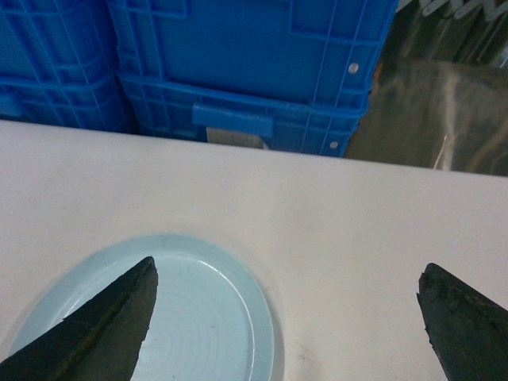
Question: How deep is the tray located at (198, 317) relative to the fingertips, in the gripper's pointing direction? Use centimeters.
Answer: around 9.5 centimeters

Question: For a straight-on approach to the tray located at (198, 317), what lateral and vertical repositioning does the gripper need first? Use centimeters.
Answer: left 5.8 centimeters, down 14.1 centimeters

